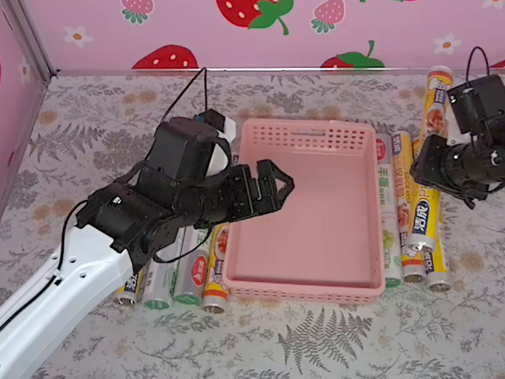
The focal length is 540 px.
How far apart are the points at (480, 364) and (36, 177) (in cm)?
86.0
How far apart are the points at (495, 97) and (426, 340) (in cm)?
43.9
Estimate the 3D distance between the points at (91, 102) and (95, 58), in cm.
11.4
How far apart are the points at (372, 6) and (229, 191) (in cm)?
63.6
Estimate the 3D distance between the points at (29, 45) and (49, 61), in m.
0.075
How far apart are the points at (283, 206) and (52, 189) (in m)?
0.573
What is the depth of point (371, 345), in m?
0.859
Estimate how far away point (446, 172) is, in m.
0.724
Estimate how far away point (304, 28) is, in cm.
119.0
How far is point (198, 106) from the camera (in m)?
1.177
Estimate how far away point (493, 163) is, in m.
0.593
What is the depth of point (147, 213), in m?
0.532
